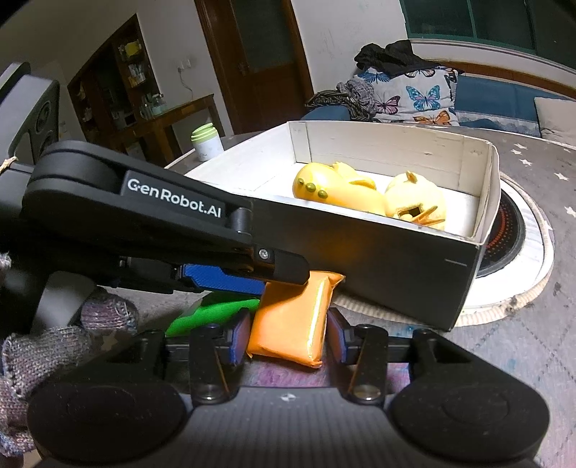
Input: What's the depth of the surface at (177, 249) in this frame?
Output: Its depth is about 3.9 in.
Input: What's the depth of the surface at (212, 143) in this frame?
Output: Its depth is about 21.6 in.
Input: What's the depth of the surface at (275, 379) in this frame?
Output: Its depth is about 6.0 in.
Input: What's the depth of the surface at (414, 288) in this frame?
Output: Its depth is about 5.7 in.
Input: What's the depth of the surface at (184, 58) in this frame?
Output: Its depth is about 78.1 in.
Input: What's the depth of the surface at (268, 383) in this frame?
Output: Its depth is about 6.0 in.
